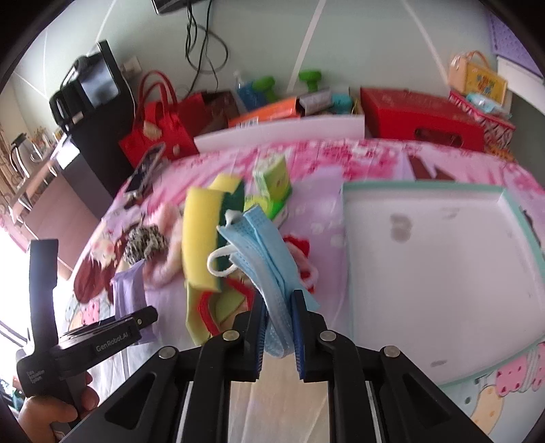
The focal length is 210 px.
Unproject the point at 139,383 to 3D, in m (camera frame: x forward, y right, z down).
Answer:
(0.047, -0.047, 0.048)

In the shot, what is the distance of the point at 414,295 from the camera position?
0.168m

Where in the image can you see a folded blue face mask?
(269, 258)

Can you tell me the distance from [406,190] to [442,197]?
6.2 cm

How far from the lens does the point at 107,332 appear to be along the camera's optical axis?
10.5 cm

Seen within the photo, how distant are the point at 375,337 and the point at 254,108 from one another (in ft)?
2.328

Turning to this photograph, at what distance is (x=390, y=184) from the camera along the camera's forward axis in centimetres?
23.1

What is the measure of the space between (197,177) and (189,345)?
0.324 m

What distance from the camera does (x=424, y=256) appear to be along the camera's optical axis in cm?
18.7

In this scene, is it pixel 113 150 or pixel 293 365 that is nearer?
pixel 293 365

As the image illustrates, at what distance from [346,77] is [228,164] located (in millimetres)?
507

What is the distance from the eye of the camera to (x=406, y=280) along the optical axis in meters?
0.179

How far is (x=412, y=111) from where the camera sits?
0.337 metres

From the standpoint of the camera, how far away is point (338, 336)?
0.253ft

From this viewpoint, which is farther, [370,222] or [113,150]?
[113,150]

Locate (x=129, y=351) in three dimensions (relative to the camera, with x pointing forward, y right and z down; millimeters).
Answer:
(193, -189, 143)

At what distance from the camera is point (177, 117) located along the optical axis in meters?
0.412

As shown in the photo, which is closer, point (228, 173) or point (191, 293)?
point (191, 293)
